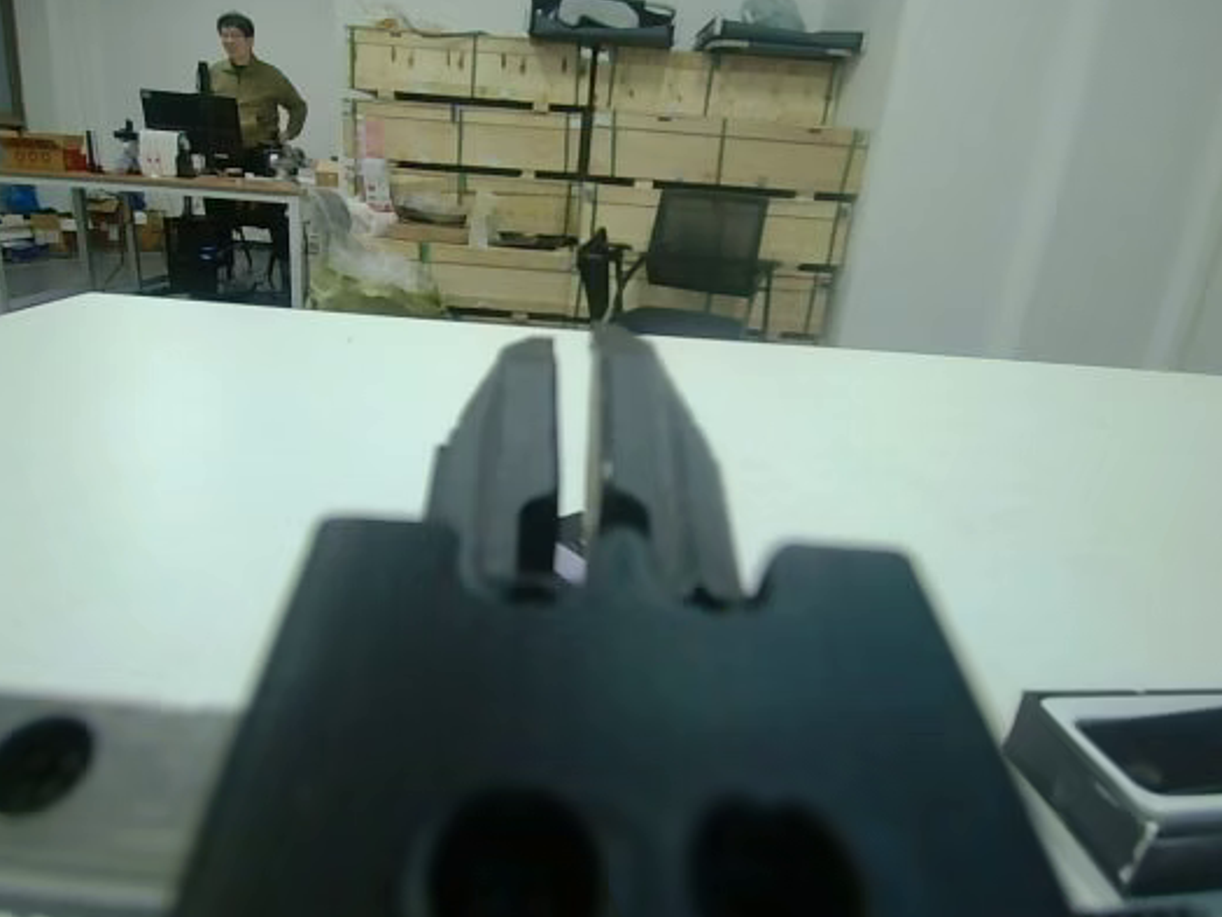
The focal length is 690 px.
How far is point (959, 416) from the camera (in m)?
0.521
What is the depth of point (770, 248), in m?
2.917
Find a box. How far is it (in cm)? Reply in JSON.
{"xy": [26, 150], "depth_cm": 289.5}
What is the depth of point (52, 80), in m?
4.284
